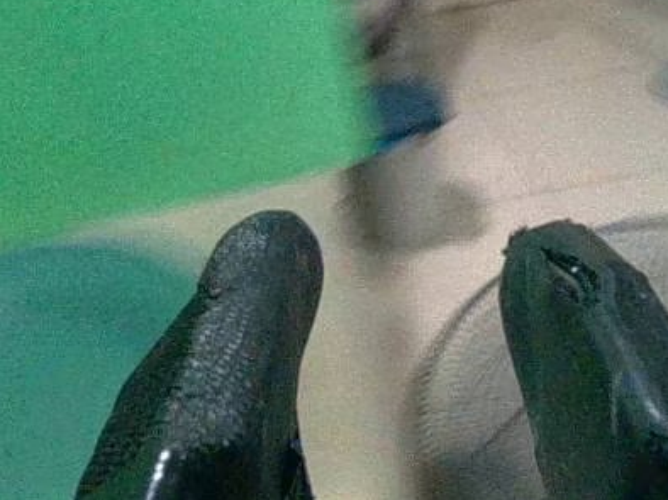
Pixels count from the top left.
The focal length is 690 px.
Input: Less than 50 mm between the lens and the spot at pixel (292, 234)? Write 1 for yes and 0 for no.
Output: 0
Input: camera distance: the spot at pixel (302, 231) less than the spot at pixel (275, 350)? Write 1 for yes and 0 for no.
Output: 0
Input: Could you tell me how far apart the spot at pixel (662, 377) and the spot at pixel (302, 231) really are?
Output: 47 mm.
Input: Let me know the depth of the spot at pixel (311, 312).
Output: 93 mm.
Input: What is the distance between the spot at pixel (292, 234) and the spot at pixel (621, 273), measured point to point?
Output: 40 mm.
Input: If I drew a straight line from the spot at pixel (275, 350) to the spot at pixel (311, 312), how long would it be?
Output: 21 mm.
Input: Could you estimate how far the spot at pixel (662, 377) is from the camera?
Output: 64 mm.
